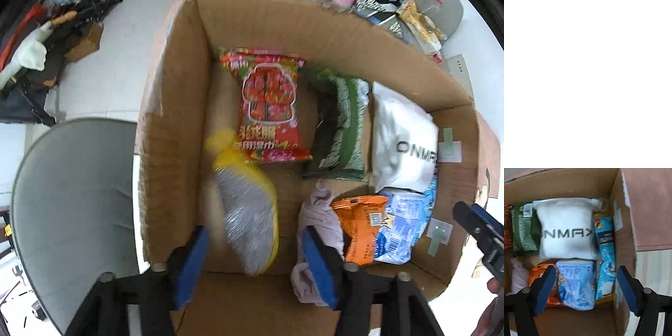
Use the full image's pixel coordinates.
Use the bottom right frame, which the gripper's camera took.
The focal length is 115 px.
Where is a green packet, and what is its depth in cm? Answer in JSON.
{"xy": [524, 228], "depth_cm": 19.7}
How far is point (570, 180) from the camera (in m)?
0.162
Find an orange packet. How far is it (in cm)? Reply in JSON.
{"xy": [537, 271], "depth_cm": 20.5}
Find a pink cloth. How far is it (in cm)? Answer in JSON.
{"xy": [519, 275], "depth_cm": 19.5}
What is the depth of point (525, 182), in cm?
14.8
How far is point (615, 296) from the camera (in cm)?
18.2
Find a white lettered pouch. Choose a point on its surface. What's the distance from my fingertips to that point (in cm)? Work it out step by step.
Where the fingertips would meet: pixel (586, 269), depth ~ 12.9 cm
White lettered pouch: pixel (566, 228), depth ~ 17.1 cm
Forward = object depth - fingertip depth = 17.1 - 12.9 = 4.2 cm
Right of the fingertips ~ -3.0 cm
Down from the fingertips ~ -4.9 cm
Total distance = sqrt(forward**2 + right**2 + down**2) = sqrt(4.2**2 + (-3.0)**2 + (-4.9)**2) = 7.1 cm
